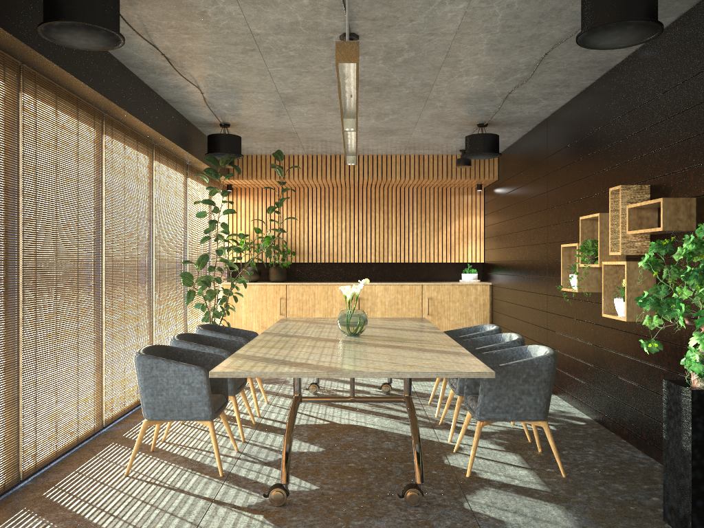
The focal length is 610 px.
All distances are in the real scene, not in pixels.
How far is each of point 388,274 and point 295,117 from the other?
472cm

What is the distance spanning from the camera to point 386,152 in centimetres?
1027

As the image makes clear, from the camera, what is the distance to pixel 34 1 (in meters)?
4.15

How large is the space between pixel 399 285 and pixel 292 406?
22.1 feet

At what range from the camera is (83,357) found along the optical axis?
17.9 ft

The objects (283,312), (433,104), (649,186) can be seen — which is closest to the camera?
(649,186)

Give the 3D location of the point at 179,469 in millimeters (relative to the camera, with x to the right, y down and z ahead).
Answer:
(-1348, 1612, 4773)

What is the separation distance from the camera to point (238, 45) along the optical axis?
5253 millimetres

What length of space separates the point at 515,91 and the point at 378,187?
5.07 meters

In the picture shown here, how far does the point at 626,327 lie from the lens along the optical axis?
5.53 m

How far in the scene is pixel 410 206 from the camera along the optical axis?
38.1ft

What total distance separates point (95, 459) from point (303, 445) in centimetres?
173

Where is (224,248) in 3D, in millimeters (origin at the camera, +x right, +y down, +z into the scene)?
(-2116, -257, 10114)

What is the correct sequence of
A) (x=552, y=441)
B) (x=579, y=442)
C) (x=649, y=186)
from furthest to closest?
(x=579, y=442) → (x=649, y=186) → (x=552, y=441)

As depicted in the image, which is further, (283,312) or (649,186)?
(283,312)

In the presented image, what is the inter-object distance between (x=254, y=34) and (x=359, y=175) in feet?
20.0

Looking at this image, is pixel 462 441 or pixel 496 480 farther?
pixel 462 441

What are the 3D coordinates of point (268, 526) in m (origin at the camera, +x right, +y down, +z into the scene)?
(-0.51, 1.61, 3.74)

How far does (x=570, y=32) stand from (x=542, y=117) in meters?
2.97

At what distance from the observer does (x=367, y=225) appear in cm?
1163

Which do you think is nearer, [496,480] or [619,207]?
[496,480]

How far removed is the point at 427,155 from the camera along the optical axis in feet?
34.7

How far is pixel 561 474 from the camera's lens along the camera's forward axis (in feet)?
15.3
